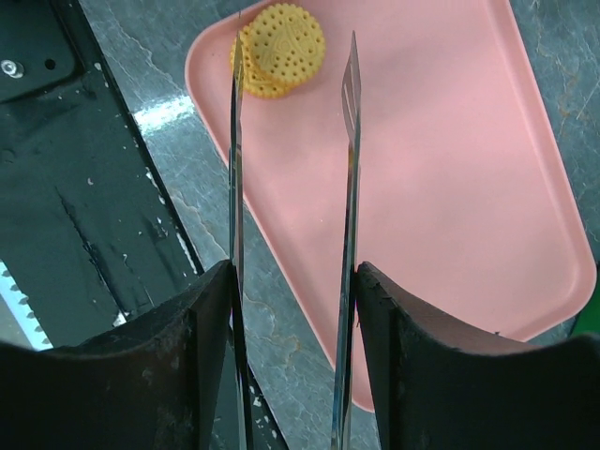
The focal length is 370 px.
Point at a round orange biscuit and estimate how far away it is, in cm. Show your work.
Location: (286, 35)
Endpoints: (260, 71), (313, 17)
Size in pixels = √((313 - 260)² + (71 - 17)²) = 76 px
Actual size ≈ 4.6 cm
Distance = focal length · actual size / size in pixels = 370 · 4.6 / 76 = 22.4 cm
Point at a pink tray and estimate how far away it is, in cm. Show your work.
Location: (470, 219)
Endpoints: (256, 220), (549, 126)
Size in pixels = √((549 - 256)² + (220 - 126)²) = 308 px
Actual size ≈ 22.4 cm
Distance = focal length · actual size / size in pixels = 370 · 22.4 / 308 = 26.9 cm
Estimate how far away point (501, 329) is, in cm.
29.8
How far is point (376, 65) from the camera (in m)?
0.254
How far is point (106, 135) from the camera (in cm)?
24.2
